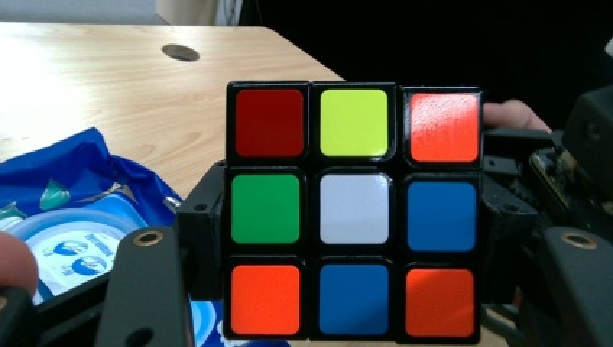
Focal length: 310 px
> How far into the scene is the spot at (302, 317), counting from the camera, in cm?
Approx. 7.2 centimetres.
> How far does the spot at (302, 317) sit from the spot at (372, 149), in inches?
Approx. 1.6 inches.
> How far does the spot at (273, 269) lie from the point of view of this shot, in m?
Approx. 0.072 metres.
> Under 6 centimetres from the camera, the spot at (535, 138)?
Nope.
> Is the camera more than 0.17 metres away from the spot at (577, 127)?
Nope.
